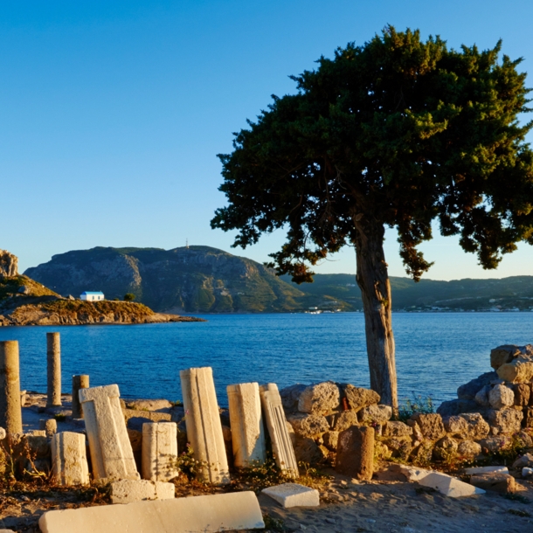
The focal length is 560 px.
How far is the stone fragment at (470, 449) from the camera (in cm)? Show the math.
Opposite edges: (457, 449), (481, 449)
Physical span: about 38.2 cm
Apparent span = 481 - 457 = 24 px
Depth = focal length * physical span / apparent span = 560 * 38.2 / 24 = 891.3 cm
